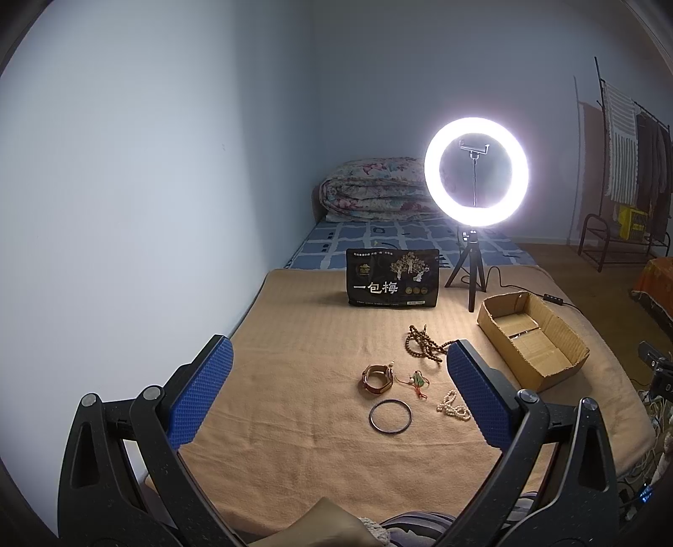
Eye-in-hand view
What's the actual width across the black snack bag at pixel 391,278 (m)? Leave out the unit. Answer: 0.150
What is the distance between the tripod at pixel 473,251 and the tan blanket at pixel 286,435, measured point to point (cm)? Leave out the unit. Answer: 59.2
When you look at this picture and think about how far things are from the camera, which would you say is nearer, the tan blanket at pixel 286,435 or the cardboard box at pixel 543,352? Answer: tan blanket
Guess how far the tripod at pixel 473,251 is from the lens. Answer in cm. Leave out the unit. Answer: 60.3
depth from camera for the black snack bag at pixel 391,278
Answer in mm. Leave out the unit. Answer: 646
